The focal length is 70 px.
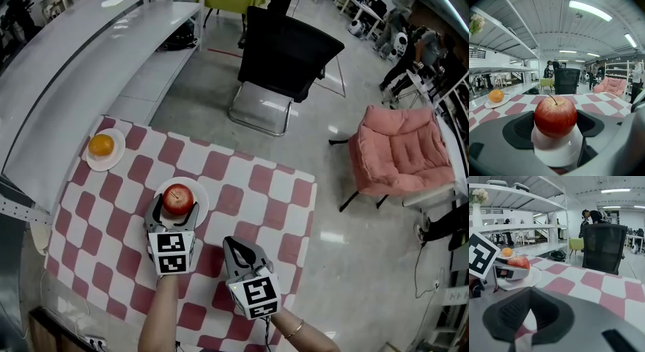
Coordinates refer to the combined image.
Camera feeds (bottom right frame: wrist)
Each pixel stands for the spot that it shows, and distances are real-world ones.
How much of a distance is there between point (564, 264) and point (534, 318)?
25.6 cm

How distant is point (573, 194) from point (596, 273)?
4.593 metres

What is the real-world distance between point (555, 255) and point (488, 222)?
17.683 feet

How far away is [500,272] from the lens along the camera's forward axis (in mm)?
129

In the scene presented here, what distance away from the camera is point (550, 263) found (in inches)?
14.57

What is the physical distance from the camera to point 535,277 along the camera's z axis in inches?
9.57

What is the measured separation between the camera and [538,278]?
240mm

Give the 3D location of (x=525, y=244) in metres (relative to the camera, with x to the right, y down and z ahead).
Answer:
(-1.690, -1.062, 3.689)

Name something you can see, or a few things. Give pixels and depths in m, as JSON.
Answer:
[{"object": "apple", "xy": [519, 262], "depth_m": 0.202}]

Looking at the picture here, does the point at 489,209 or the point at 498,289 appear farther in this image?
the point at 489,209

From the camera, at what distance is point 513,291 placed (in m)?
0.086

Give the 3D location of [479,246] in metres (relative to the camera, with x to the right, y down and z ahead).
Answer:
(-0.117, -0.024, 0.074)

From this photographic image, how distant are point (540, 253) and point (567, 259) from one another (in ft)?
3.320

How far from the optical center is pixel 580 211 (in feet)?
13.999

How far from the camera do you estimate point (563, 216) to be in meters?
4.624

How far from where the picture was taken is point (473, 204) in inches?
10.04

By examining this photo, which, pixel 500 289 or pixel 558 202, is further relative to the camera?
pixel 558 202

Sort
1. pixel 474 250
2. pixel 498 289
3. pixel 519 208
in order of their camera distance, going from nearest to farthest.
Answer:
1. pixel 474 250
2. pixel 498 289
3. pixel 519 208
